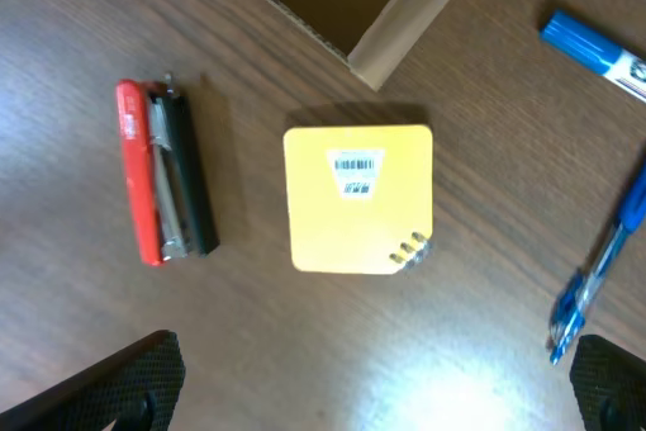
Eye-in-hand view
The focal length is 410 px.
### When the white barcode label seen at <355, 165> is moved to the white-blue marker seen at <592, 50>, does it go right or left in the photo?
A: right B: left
A

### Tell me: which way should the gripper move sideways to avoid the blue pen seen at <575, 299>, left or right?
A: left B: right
A

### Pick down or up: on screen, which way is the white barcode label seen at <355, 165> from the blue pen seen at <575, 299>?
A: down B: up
B

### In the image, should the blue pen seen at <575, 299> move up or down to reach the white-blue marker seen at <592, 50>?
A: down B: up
B

